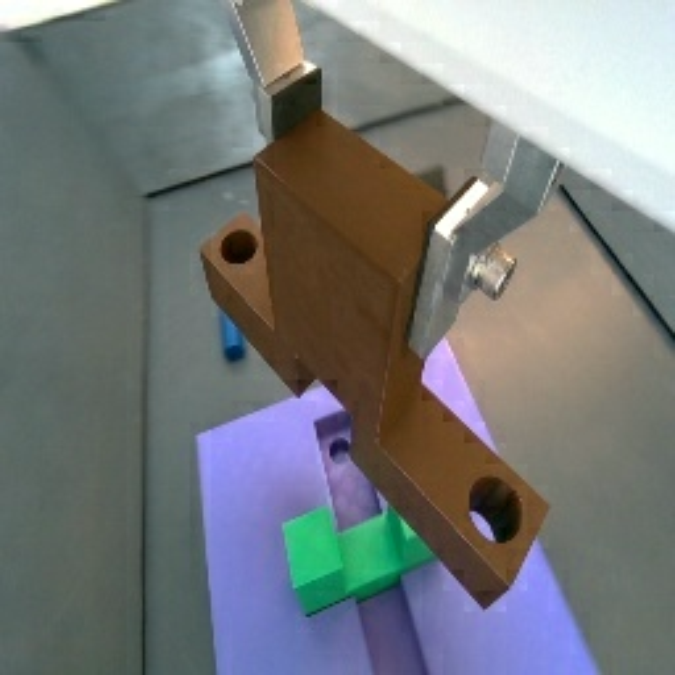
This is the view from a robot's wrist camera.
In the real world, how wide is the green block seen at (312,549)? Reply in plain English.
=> The real width of the green block seen at (312,549) is roughly 2.8 cm.
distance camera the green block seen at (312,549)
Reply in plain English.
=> As far as I can tell, the green block seen at (312,549) is 24.7 cm from the camera.
